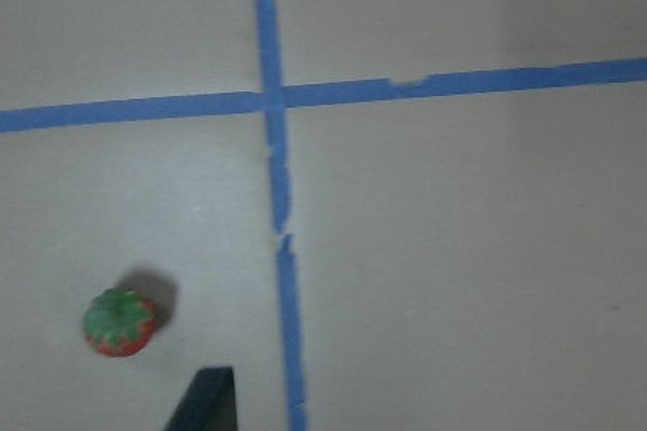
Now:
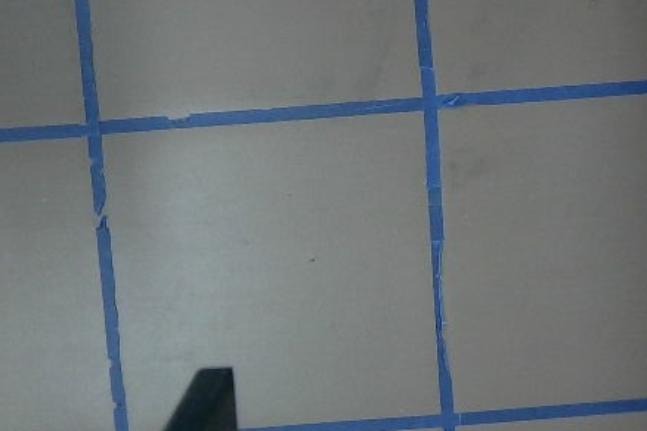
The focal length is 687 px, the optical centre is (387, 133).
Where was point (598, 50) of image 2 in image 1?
out of view
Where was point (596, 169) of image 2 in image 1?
out of view
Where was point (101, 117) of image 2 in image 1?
[286, 79]
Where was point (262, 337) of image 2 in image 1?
[529, 422]
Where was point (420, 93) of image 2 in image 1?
out of view
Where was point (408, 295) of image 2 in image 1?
out of view
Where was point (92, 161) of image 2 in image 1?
[271, 148]
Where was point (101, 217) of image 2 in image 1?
[284, 235]
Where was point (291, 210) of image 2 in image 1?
[585, 229]
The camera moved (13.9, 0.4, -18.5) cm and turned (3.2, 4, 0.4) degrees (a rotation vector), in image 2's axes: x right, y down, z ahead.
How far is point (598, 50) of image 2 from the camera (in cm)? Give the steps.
In image 1: out of view, so can't triangulate
Depth: about 49.5 cm
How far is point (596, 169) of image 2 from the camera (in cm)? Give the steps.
In image 1: out of view, so can't triangulate
Depth: about 50.1 cm
